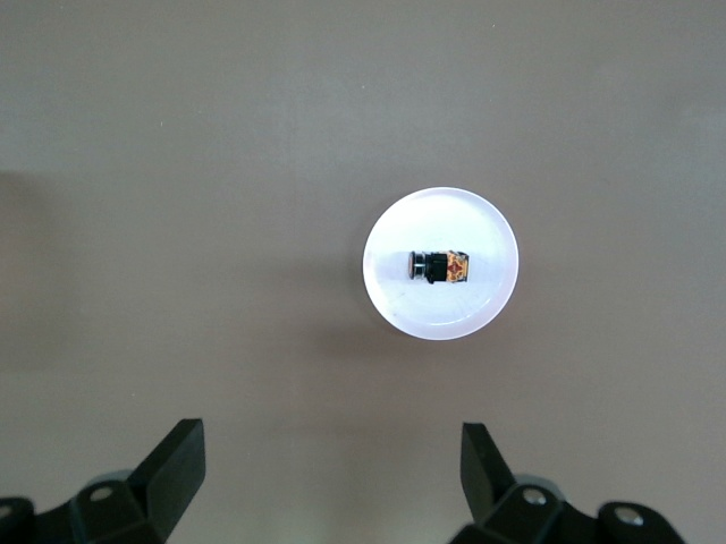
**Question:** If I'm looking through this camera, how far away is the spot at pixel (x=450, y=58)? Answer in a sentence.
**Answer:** The camera's distance to the spot at pixel (x=450, y=58) comes out to 50.1 centimetres.

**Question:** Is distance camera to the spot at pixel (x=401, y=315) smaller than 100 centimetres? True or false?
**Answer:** True.

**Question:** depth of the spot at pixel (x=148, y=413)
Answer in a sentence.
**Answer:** Relative to the camera, the spot at pixel (x=148, y=413) sits at a depth of 58.4 centimetres.

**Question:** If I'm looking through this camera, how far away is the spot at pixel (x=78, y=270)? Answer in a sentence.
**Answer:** The estimated depth of the spot at pixel (x=78, y=270) from the camera is 55.0 centimetres.

